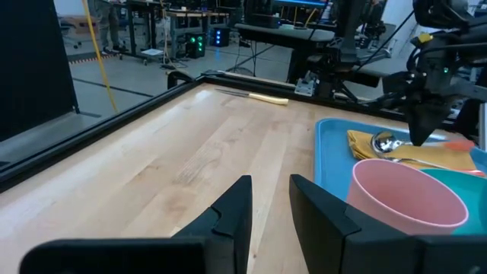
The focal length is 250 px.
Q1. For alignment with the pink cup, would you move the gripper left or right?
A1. right

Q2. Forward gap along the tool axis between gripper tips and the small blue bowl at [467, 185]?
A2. roughly 227 mm

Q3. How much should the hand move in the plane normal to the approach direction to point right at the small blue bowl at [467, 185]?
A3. 324 mm right; 135 mm down

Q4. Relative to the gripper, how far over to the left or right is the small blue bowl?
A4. 324 mm right

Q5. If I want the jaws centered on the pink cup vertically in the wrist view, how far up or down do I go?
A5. 71 mm down

